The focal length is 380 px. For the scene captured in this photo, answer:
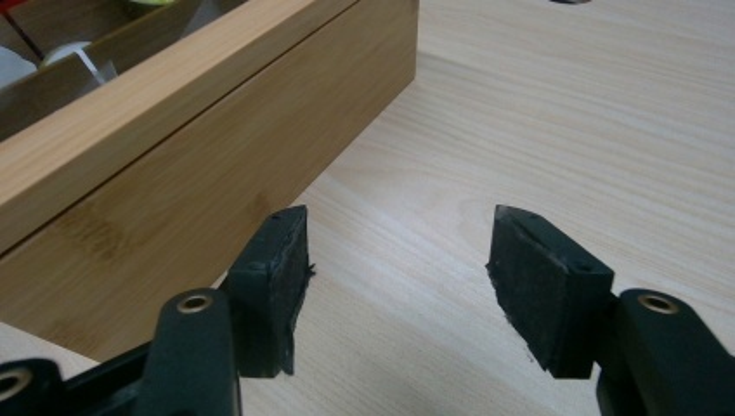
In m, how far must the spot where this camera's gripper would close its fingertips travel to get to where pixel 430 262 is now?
0.065

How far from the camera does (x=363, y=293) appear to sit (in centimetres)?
16.4

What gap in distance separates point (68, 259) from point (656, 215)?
0.778 ft

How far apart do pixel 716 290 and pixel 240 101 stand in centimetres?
20.6

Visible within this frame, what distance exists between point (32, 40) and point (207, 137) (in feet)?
0.482

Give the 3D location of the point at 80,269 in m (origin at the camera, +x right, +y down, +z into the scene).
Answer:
(-0.088, 0.019, 0.115)

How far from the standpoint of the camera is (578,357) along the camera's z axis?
2.86 inches

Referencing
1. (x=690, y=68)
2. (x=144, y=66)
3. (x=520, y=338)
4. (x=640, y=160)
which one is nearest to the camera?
(x=144, y=66)

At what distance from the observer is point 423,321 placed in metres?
0.155

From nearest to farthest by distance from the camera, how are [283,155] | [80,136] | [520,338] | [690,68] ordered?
[80,136] → [520,338] → [283,155] → [690,68]

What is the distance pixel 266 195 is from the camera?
0.176m

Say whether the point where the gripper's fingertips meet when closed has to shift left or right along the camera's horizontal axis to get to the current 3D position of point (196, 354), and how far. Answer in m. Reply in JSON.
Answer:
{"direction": "left", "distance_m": 0.033}

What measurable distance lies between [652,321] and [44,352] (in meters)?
0.208

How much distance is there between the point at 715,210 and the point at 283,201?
209 mm

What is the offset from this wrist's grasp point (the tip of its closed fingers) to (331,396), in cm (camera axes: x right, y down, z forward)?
(-2.2, 6.4, 2.8)

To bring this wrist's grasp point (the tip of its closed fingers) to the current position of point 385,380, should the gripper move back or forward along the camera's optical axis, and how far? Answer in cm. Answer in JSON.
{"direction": "forward", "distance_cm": 3.0}

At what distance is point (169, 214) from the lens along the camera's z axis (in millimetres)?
134

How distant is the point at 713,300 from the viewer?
0.501ft

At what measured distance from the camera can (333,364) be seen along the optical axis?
0.147 metres

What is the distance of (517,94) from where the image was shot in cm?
24.2

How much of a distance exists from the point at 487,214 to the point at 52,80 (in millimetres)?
199

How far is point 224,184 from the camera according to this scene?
151 mm

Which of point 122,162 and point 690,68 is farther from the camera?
point 690,68

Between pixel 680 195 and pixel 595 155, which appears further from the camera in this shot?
pixel 595 155

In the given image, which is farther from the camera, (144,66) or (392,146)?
(392,146)

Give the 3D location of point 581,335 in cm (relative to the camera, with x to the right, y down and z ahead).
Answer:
(4.1, 2.4, 7.1)

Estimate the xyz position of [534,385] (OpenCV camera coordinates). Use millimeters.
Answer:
(62, 65, 137)
